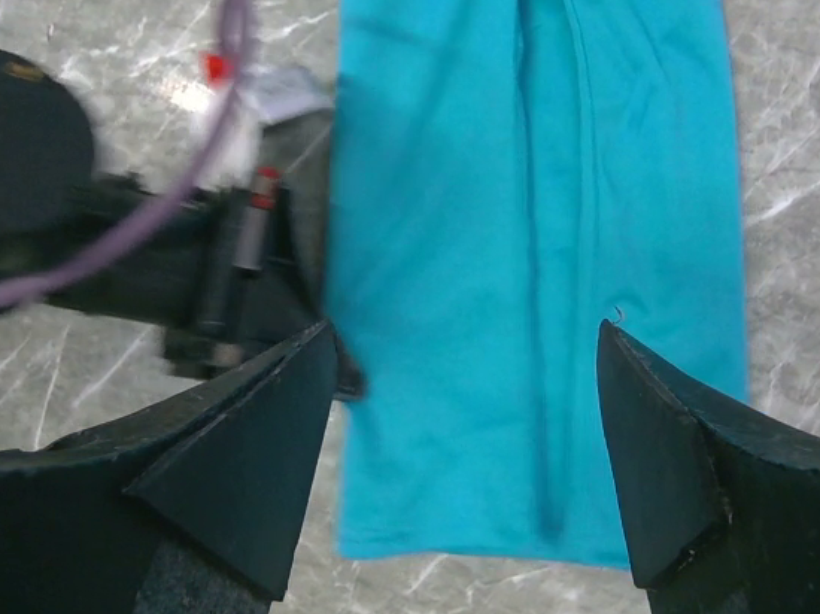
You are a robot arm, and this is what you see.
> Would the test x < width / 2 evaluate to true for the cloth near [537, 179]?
No.
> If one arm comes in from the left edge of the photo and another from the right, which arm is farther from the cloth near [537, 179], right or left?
Left.
